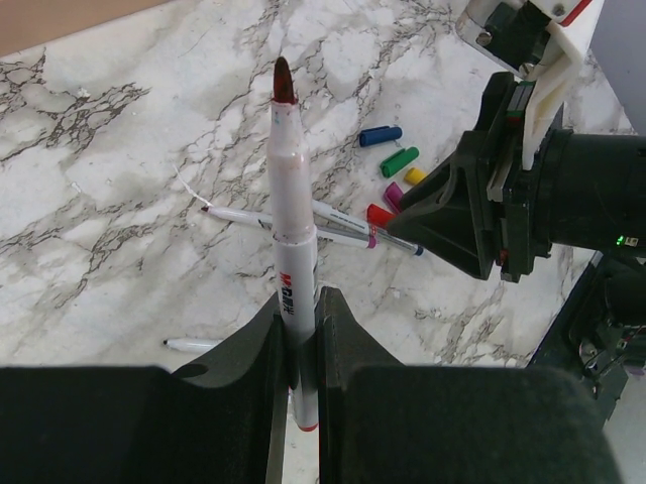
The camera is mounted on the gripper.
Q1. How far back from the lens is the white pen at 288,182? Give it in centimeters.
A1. Roughly 7.4 centimeters from the viewpoint.

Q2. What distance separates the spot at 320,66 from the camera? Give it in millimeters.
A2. Estimated at 322 millimeters.

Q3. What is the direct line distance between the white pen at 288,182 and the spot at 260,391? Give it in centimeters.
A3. 3.9 centimeters or so.

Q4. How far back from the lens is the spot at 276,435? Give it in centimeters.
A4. Looks like 9.3 centimeters.

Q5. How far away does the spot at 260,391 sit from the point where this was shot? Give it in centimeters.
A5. 7.2 centimeters.

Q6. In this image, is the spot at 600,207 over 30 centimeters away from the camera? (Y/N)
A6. N

